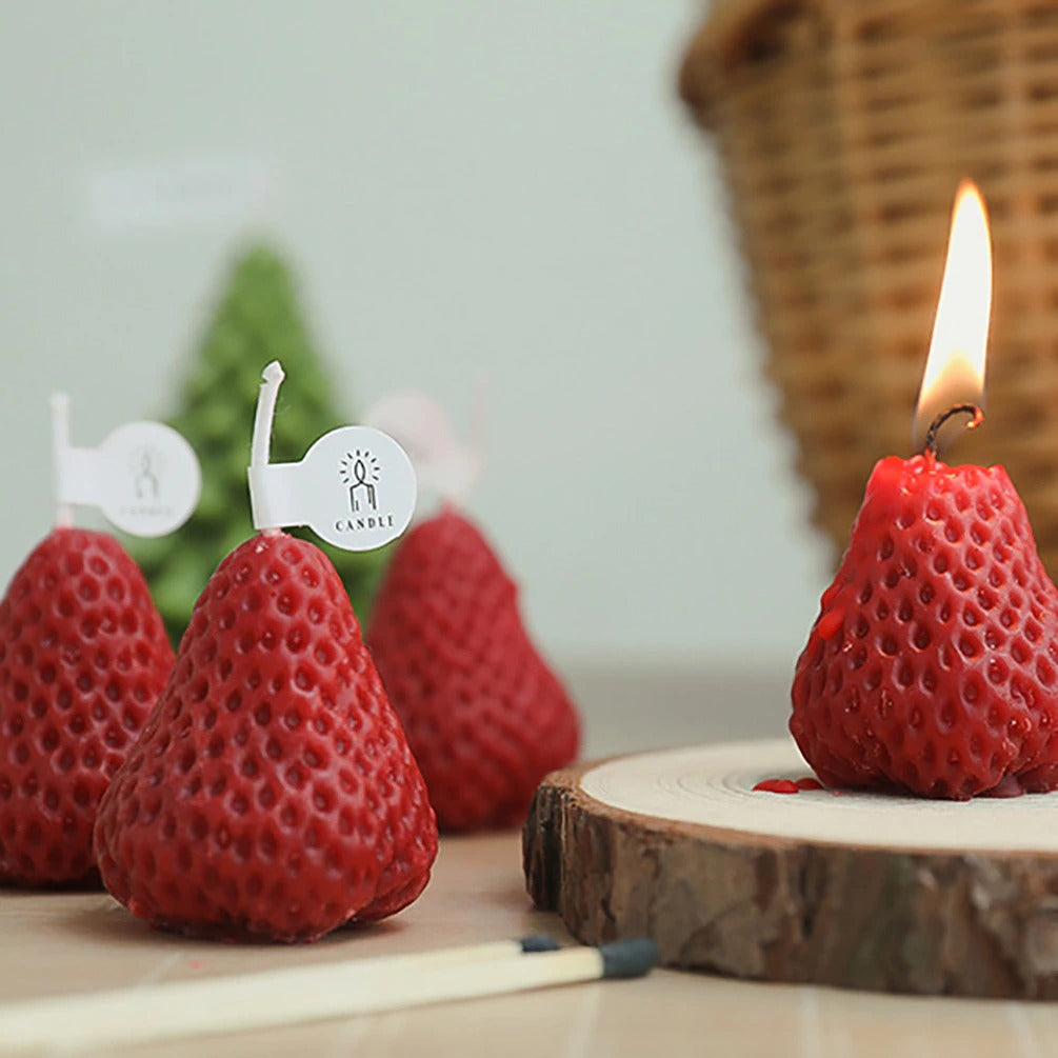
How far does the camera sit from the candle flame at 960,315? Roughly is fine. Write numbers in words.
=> Three hundred seven millimetres
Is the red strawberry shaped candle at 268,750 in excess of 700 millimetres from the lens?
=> No
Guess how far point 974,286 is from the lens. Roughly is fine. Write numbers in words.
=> Three hundred seven millimetres
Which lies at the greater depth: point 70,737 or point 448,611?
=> Point 448,611
